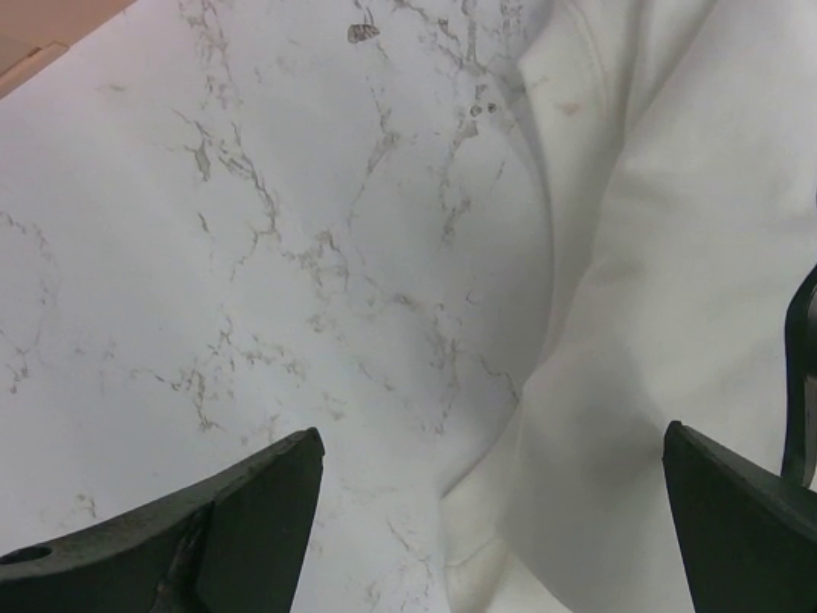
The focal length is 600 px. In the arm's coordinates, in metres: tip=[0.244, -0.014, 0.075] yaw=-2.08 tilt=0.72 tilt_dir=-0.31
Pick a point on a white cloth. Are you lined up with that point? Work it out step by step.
White cloth: pixel (689, 118)
Where the gripper would land, going straight down: (524, 387)
Error right in the image ≈ 0.049 m
Error up in the image ≈ 0.084 m
Image right, in the arm's axes = (cos(yaw), sin(yaw)) = (cos(-2.08), sin(-2.08)) = (-0.487, -0.873)
Image up, in the arm's axes = (-sin(yaw), cos(yaw)) = (0.873, -0.487)
Move = error right * image right + error up * image up = 0.049 * (-0.487, -0.873) + 0.084 * (0.873, -0.487) = (0.049, -0.084) m
Target = tip + move = (0.244, -0.014) + (0.049, -0.084) = (0.293, -0.098) m
Distance to move = sqrt(0.049^2 + (-0.084)^2) = 0.097 m
Lined up (within 0.02 m)? 0.097 >= 0.02, so no
